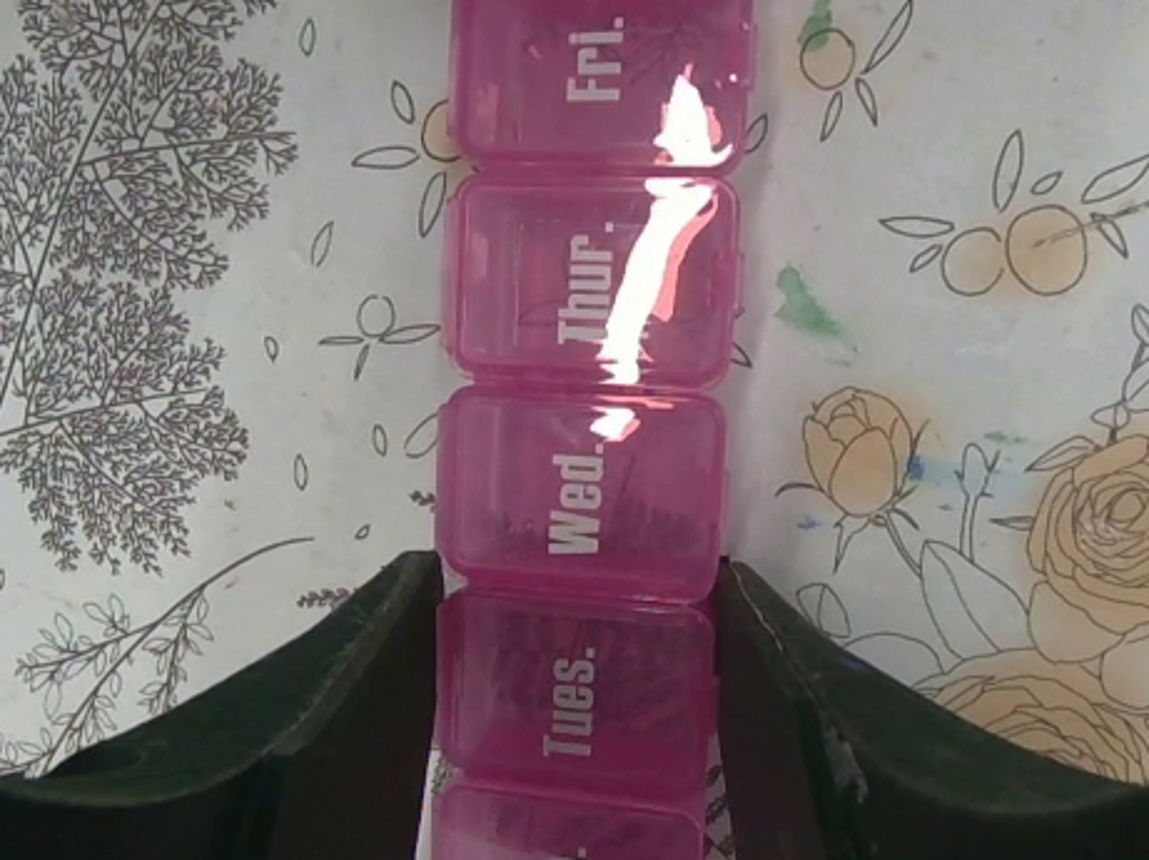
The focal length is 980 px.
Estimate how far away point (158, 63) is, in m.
0.162
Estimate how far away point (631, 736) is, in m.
0.135
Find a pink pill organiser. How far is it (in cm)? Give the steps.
Pixel: (596, 280)
Edges: (447, 280), (736, 283)
Apparent size = √((736 − 447)² + (283 − 280)²) = 289 px
Real size ≈ 3.9 cm
Depth = focal length × real size ÷ apparent size = 980 × 3.9 ÷ 289 = 13.2 cm
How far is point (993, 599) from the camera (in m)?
0.145
